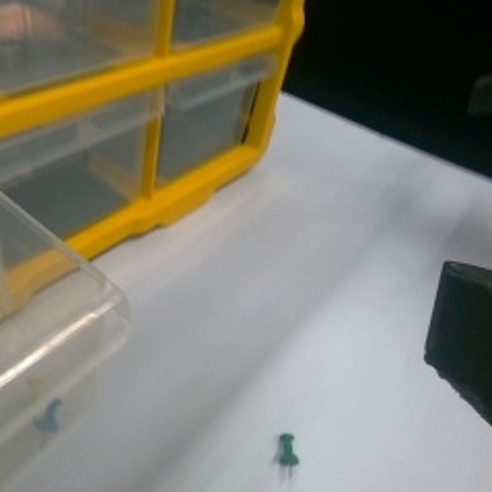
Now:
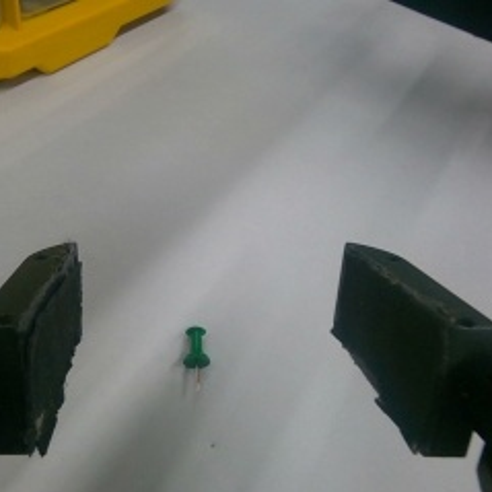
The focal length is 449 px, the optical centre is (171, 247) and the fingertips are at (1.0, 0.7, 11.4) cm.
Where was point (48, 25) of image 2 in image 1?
[169, 195]
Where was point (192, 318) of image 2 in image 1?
[283, 425]
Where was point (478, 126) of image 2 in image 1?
out of view
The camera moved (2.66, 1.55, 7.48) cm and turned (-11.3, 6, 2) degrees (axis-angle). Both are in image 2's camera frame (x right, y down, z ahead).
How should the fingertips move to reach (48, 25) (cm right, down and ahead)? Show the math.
Same point in image 1: (169, 195)
Lens distortion: small
With the camera's turn undone = (169, 195) rotated by (11.3, -6, -2) degrees = (117, 102)
Parallax in y = 102 − 25 = 77 px
Pixels from centre = 102 − 247 = -145 px
Depth = (focal length × move down − pixels from centre × move ahead) / parallax = (449 × 1.55 − (-145) × 7.48) / 77 = (695.95 − (-1084.6)) / 77 = 1780.55 / 77 = 23.1 cm
Right of the camera = (x − centre x) × depth / focal length = (48 − 171) × 23.1 / 449 = -6.3 cm
Down from the camera = (y − centre y) × depth / focal length = (25 − 247) × 23.1 / 449 = -11.4 cm
Offset = (right, down, depth) − fingertips = (-6.3, -11.4, 23.1) − (1.0, 0.7, 11.4) = (-7.3, -12.1, 11.7) cm
Between the fingers? no
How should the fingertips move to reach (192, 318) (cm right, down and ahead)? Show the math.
Same point in image 1: (283, 425)
Lens distortion: small
With the camera's turn undone = (283, 425) rotated by (11.3, -6, -2) degrees = (234, 323)
Parallax in x = 234 − 192 = 42 px
Pixels from centre = 234 − 171 = 63 px
Depth = (focal length × move right − pixels from centre × move ahead) / parallax = (449 × 2.66 − 63 × 7.48) / 42 = (1194.34 − 471.24) / 42 = 723.1 / 42 = 17.2 cm
Right of the camera = (x − centre x) × depth / focal length = (192 − 171) × 17.2 / 449 = 0.8 cm
Down from the camera = (y − centre y) × depth / focal length = (318 − 247) × 17.2 / 449 = 2.7 cm
Offset = (right, down, depth) − fingertips = (0.8, 2.7, 17.2) − (1.0, 0.7, 11.4) = (-0.2, 2.0, 5.8) cm
Between the fingers? no
